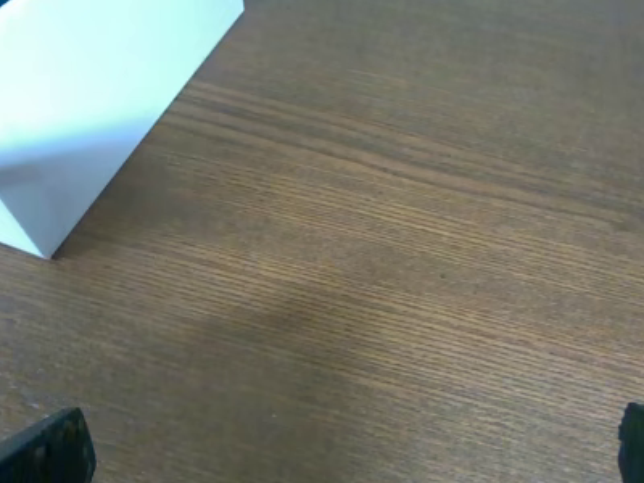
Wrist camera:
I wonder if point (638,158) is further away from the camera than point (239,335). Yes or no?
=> yes
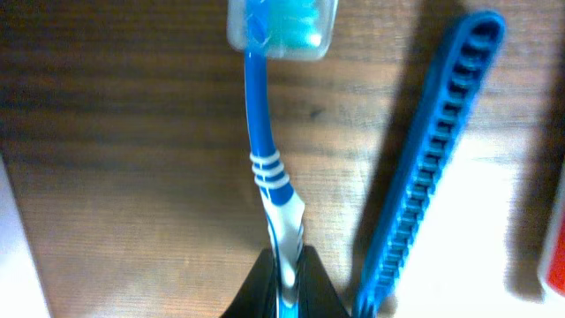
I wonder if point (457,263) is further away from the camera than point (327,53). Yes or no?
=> yes
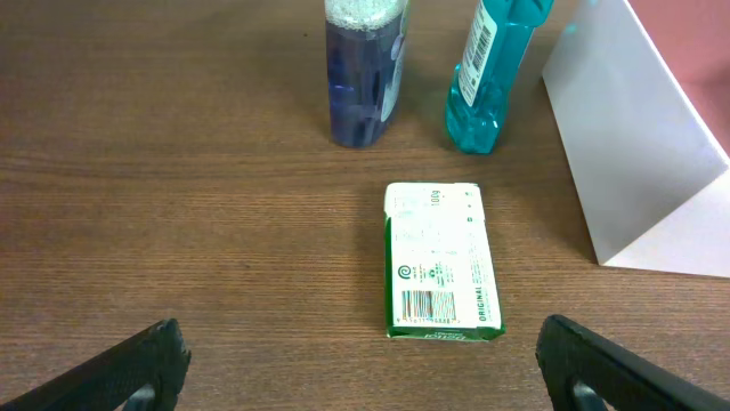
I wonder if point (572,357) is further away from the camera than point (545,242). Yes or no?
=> no
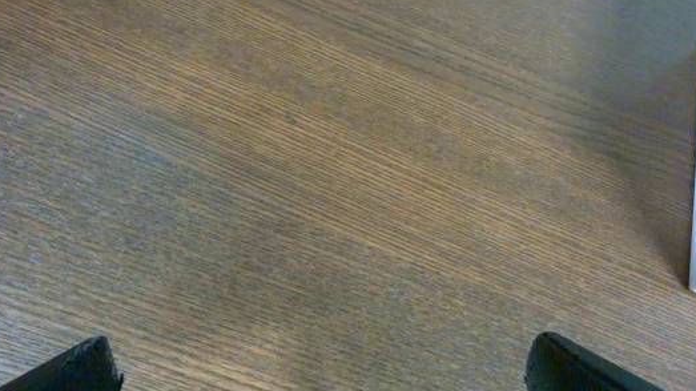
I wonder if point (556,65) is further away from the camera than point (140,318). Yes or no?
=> yes
